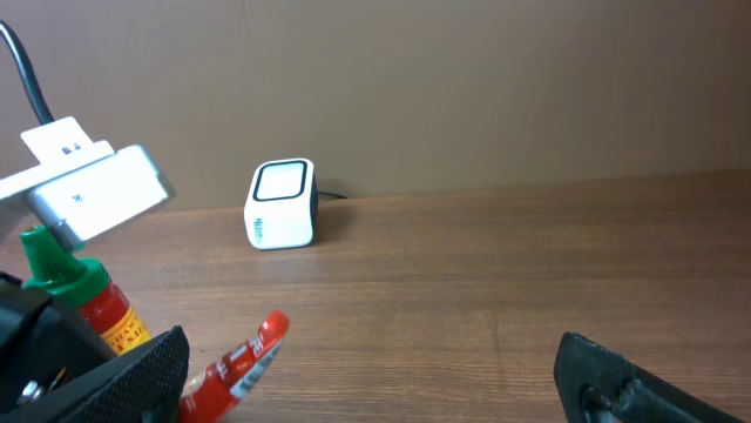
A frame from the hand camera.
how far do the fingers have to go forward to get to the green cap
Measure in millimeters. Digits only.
99
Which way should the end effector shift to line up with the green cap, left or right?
left
